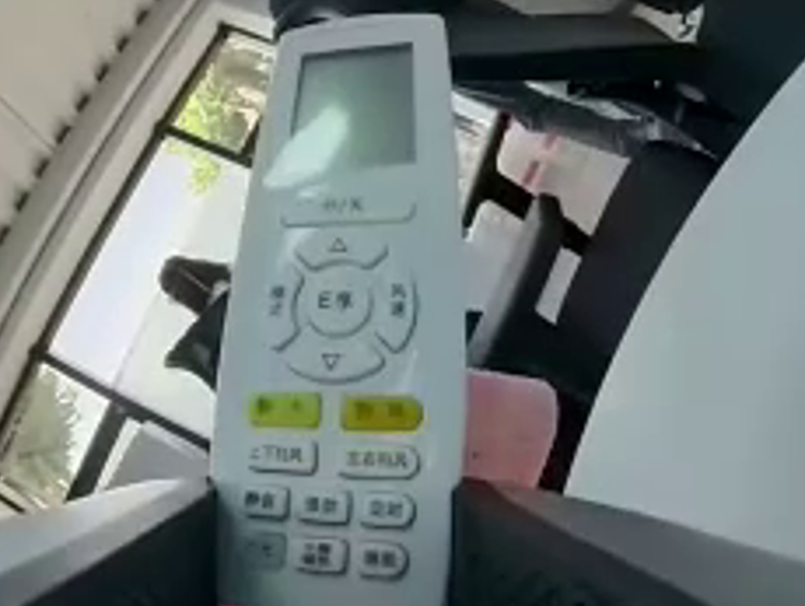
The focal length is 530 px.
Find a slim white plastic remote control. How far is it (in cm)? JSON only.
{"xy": [341, 341], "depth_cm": 10.2}
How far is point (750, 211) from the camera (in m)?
0.256
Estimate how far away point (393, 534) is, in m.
0.087
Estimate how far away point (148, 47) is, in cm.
332.0
